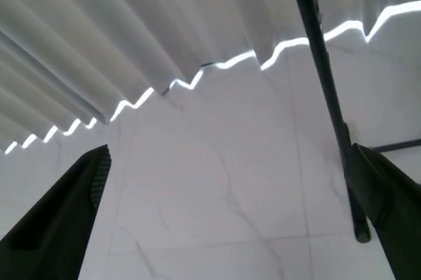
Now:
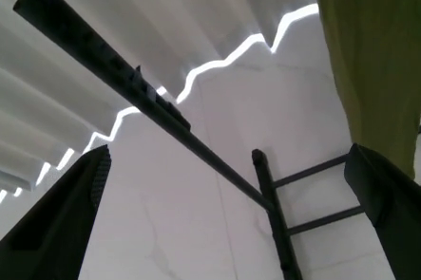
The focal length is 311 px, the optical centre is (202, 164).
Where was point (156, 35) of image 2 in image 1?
[264, 3]
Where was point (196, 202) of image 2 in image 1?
[274, 159]
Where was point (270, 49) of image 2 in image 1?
[365, 37]
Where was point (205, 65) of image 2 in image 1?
[295, 40]
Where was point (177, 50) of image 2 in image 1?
[277, 21]
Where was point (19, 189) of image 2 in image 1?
[93, 121]
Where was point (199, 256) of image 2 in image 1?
[272, 204]
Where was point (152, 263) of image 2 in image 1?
[225, 203]
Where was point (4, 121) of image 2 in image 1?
[104, 56]
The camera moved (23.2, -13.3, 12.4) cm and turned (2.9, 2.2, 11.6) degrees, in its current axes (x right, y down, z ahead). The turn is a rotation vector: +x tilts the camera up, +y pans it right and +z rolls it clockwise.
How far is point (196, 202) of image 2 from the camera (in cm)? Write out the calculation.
Match in image 1: (274, 159)
Lens distortion: small
With the camera's turn undone = (274, 159) rotated by (-2.9, -2.2, -11.6) degrees = (261, 162)
Parallax in x = 261 - 196 = 65 px
Pixels from centre = 261 - 202 = 59 px
Depth = (focal length * move right - pixels from centre * move ahead) / parallax = (311 * 23.2 - 59 * 12.4) / 65 = (7215.2 - 731.6) / 65 = 6483.6 / 65 = 99.7 cm
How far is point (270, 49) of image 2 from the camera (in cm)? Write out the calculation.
Match in image 1: (365, 37)
Lens distortion: small
With the camera's turn undone = (365, 37) rotated by (-2.9, -2.2, -11.6) degrees = (321, 29)
Parallax in x = 321 - 270 = 51 px
Pixels from centre = 321 - 202 = 119 px
Depth = (focal length * move right - pixels from centre * move ahead) / parallax = (311 * 23.2 - 119 * 12.4) / 51 = (7215.2 - 1475.6) / 51 = 5739.6 / 51 = 112.5 cm
